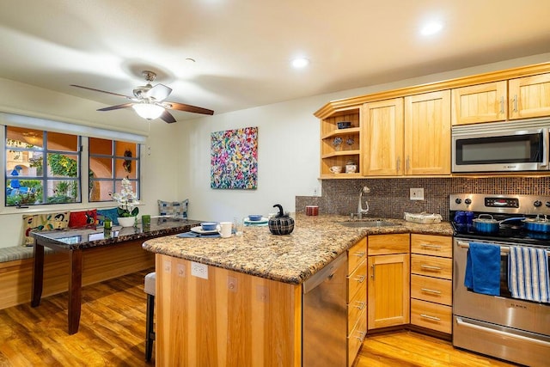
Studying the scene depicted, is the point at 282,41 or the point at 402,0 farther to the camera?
the point at 282,41

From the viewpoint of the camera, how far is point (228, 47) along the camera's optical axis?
87.0 inches

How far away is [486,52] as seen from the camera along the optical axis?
2270mm

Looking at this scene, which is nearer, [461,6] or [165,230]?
[461,6]

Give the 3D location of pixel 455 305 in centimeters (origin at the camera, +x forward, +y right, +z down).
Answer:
(208, 141, 95)

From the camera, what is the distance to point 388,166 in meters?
2.63

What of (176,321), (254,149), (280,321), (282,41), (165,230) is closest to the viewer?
(280,321)

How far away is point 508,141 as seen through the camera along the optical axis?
2.14m

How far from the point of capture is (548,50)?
223 cm

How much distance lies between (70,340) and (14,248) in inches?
60.4

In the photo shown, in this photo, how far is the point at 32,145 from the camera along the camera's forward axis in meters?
3.23

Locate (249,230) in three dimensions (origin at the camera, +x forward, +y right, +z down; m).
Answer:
(1.97, -0.19, 0.35)

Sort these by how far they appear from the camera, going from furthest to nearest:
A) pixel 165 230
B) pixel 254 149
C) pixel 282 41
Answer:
pixel 254 149 > pixel 165 230 > pixel 282 41

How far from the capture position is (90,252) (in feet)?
11.2

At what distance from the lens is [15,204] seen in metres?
3.09

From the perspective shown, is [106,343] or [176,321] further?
[106,343]

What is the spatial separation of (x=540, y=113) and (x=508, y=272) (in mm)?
1240

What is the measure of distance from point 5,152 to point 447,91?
15.2 feet

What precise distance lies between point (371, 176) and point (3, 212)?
158 inches

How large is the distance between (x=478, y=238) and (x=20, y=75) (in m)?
4.53

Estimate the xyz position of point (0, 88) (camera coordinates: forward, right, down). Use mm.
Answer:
(2879, -2973, -1033)

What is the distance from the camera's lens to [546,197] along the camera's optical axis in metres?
2.23

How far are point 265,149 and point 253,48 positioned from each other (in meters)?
1.70
